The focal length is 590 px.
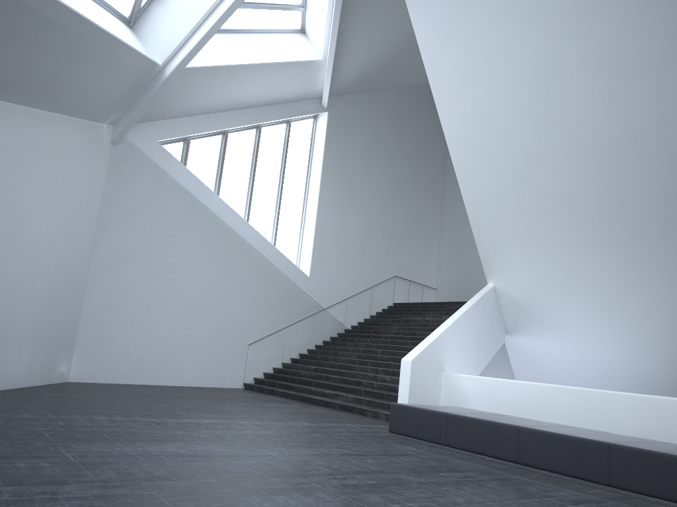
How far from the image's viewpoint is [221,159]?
56.7ft

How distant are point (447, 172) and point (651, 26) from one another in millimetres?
18344

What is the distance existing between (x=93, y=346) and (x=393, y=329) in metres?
9.48

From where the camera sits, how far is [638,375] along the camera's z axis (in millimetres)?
14725

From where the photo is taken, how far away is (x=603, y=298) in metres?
13.7

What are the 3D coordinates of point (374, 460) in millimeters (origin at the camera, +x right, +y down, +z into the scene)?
(425, 2446, 6920)

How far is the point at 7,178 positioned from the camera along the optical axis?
9386 millimetres

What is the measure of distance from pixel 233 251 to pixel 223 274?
76 cm

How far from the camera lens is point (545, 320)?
16.2 meters

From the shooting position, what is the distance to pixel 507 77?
447 inches

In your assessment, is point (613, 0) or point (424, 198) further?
point (424, 198)

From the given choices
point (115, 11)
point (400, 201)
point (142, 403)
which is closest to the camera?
point (142, 403)

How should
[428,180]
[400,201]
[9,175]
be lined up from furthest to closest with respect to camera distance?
[428,180] → [400,201] → [9,175]

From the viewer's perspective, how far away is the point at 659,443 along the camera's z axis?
6.64 m

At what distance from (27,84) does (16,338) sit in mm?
4389

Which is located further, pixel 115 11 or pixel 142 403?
pixel 115 11

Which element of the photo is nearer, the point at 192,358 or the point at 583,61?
the point at 583,61

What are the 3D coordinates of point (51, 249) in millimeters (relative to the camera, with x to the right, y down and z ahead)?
(-5548, -70, 11323)

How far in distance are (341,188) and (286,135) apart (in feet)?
9.24

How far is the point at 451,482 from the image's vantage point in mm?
6040

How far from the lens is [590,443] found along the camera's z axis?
6287 mm

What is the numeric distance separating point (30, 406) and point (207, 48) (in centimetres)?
946

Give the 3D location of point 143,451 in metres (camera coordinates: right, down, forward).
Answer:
(-1.97, 2.01, 5.92)
